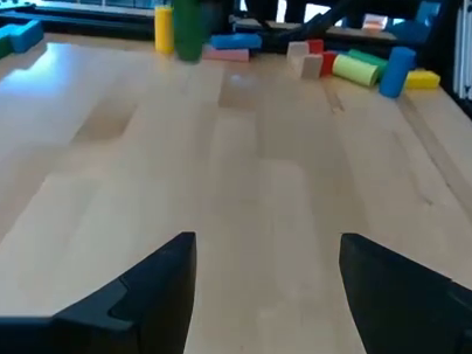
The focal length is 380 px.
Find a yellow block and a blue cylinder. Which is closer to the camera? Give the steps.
Yellow block: pixel (162, 19), depth ≈ 54.9 cm
Blue cylinder: pixel (401, 63), depth ≈ 48.3 cm
Depths: 48.3 < 54.9
Answer: blue cylinder
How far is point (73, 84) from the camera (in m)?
0.466
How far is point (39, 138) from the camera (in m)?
0.370
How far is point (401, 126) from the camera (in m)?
0.446
